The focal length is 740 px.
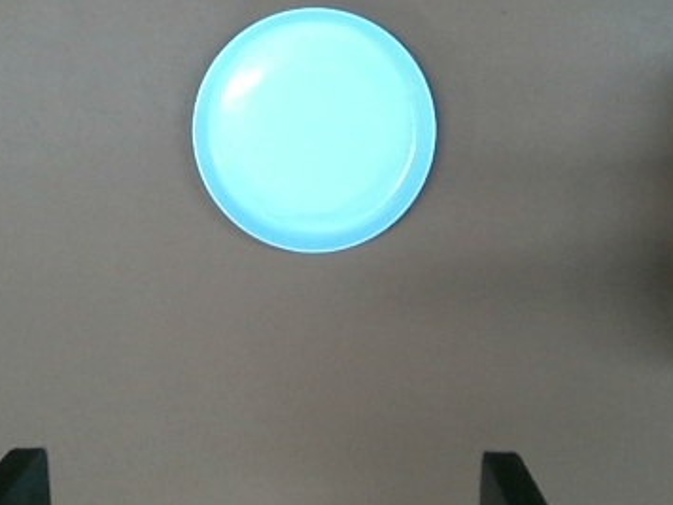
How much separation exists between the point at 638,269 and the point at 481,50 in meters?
0.217

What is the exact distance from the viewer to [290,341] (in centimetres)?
60.7

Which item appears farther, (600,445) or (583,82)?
(600,445)

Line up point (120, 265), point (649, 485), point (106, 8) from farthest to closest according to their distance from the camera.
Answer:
point (649, 485)
point (120, 265)
point (106, 8)

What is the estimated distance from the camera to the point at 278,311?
1.977 ft

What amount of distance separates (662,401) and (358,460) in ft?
0.843

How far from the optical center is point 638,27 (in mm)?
562

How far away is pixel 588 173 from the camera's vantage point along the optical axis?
58.3cm

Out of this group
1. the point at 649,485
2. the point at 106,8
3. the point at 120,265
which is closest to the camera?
the point at 106,8

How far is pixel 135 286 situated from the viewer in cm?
59.7

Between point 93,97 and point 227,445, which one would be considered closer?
point 93,97

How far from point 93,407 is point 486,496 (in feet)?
1.740

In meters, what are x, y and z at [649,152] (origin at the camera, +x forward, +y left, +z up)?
(0.580, -0.246, 0.079)

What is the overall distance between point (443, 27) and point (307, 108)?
0.122 metres

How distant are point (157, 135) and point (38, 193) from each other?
109 mm

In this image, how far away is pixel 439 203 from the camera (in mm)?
587

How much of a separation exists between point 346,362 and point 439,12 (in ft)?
0.948

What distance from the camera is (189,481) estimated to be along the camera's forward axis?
0.631 m

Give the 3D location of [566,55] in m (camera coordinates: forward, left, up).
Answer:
(0.565, -0.177, 0.152)

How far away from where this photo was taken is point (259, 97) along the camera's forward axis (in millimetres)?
564

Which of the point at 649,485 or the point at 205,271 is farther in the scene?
the point at 649,485

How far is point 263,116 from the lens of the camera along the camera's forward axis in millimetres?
567

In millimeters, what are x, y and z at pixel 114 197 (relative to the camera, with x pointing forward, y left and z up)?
(583, 179, 44)
